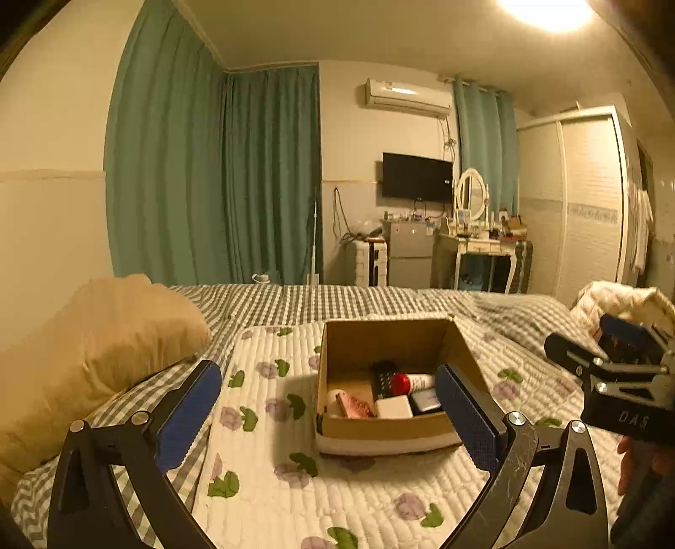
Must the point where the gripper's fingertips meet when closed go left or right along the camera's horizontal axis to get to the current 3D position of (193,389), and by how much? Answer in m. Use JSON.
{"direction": "left", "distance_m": 0.049}

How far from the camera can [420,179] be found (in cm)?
222.0

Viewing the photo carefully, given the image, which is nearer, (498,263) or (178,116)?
(178,116)

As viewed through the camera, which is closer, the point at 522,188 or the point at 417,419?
the point at 417,419

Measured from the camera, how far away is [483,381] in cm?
28.1

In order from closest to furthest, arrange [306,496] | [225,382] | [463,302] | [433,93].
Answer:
[306,496], [225,382], [463,302], [433,93]

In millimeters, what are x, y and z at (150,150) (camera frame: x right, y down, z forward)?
(-950, -749, 1008)

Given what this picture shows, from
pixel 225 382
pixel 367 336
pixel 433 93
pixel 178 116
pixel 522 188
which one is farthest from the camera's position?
pixel 522 188

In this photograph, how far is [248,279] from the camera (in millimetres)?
2541

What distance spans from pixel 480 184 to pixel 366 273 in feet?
5.206

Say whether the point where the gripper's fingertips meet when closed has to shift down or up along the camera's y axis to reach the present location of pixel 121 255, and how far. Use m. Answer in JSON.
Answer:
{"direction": "up", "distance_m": 0.188}

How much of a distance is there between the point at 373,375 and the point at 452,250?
205.6cm

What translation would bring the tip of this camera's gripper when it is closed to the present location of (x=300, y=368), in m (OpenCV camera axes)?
(-0.050, 0.111, 0.336)

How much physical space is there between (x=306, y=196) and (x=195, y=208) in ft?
3.534

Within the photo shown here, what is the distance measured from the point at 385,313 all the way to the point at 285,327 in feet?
0.830

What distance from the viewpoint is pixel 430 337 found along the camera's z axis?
1.404 feet

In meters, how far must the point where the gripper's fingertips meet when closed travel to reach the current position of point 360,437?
0.199

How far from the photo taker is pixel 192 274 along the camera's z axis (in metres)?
1.587

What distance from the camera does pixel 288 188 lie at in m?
2.322

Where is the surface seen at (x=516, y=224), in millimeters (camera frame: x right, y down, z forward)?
(1922, -657, 2073)

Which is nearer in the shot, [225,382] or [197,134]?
[225,382]

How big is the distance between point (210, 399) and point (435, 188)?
8.646 ft

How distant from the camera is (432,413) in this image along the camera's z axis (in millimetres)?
331

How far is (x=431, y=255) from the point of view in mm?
2167

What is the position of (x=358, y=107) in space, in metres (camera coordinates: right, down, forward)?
(0.306, -1.768, 2.059)

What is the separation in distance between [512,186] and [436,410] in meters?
3.032

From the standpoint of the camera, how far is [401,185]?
224.2 cm
